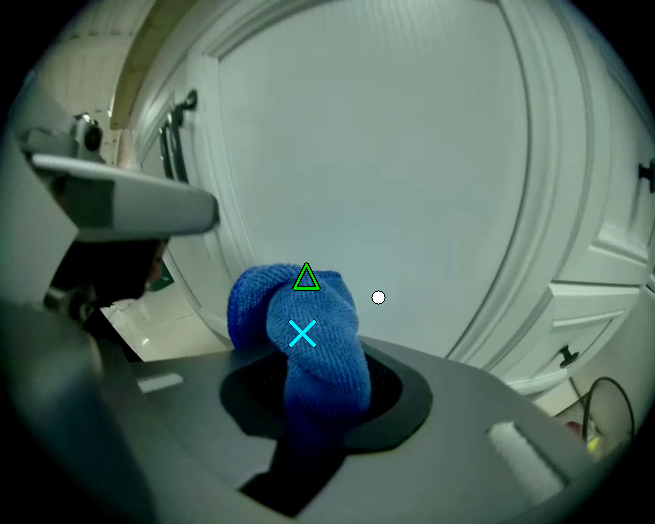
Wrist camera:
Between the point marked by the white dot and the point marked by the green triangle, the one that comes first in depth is the point marked by the green triangle.
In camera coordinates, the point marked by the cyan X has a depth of 6.0cm.
